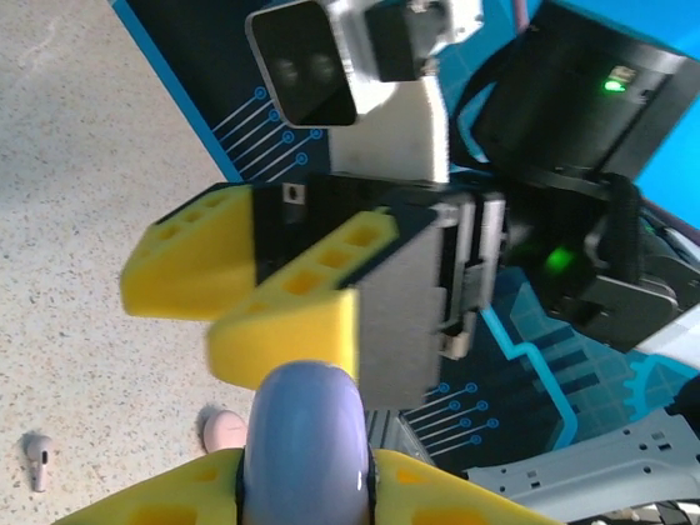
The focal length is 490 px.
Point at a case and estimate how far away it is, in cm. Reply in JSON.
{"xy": [306, 480], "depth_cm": 7.1}
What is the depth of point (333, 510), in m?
0.070
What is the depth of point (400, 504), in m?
0.071
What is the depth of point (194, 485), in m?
0.077
